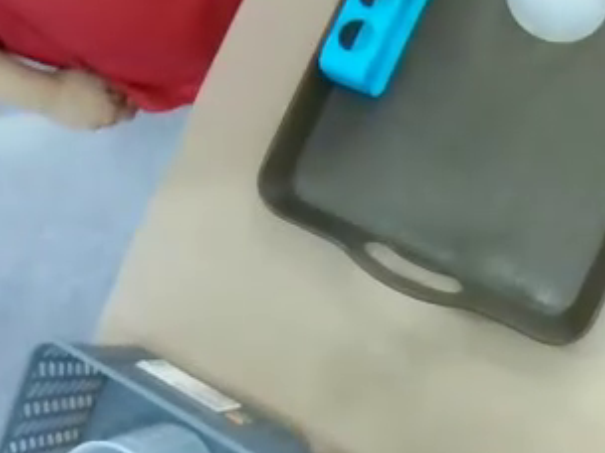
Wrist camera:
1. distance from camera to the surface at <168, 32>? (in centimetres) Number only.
72.4
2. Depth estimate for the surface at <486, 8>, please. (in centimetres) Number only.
57.0
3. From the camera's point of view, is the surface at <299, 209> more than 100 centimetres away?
Nope.
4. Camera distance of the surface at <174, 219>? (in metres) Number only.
0.631
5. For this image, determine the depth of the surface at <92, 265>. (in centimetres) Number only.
168.8
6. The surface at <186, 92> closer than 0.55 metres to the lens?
Nope.
